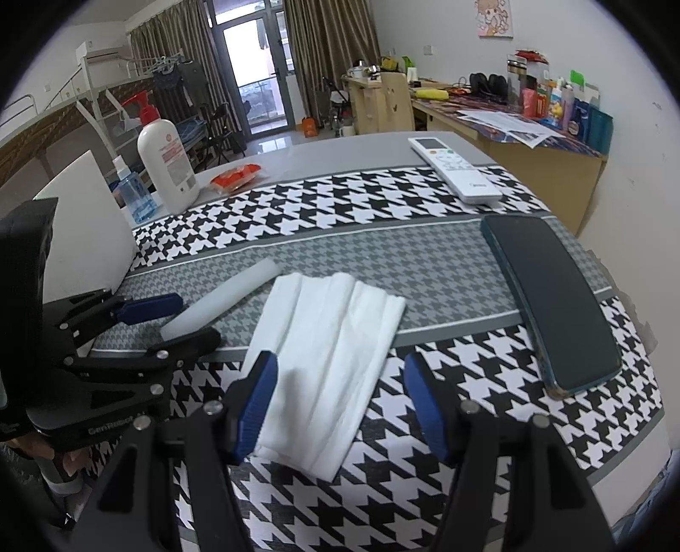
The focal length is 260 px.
Q1. Along the viewing direction, how far away is the folded white cloth located at [327, 348]?
[a] 7.0 centimetres
[b] 14.2 centimetres
A1. [b] 14.2 centimetres

Q2. How far apart, point to point, are the folded white cloth located at [327, 348] and the surface at [429, 163]?
[a] 12.2 centimetres
[b] 5.6 centimetres
[c] 2.6 centimetres
[d] 26.3 centimetres
A2. [d] 26.3 centimetres

Q3. Measure the straight-line distance from the surface at [147, 240] to the surface at [134, 228].
[a] 6.2 centimetres
[b] 9.7 centimetres
A3. [b] 9.7 centimetres

Q4. Compute the depth of the surface at [320, 150] in camera coordinates.
[a] 37.9 centimetres
[b] 19.2 centimetres
A4. [a] 37.9 centimetres

